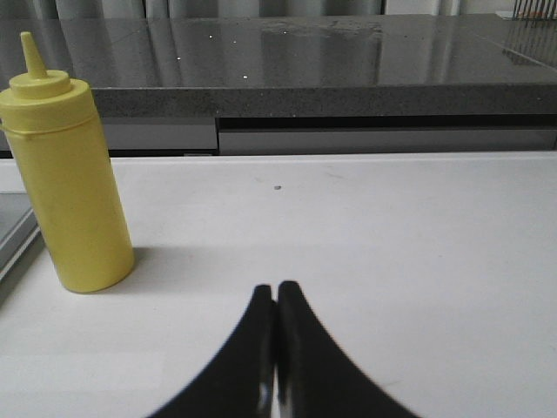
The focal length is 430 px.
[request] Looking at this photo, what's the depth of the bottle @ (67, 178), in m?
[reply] 0.301 m.
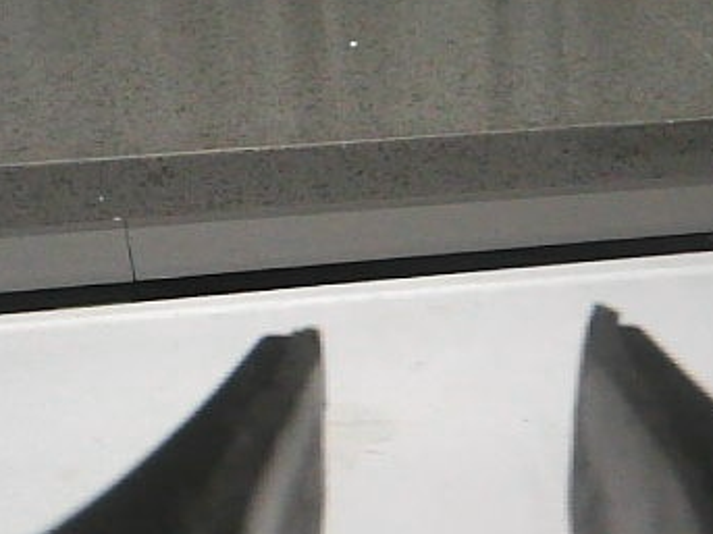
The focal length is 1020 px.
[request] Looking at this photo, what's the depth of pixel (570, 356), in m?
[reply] 0.543 m.
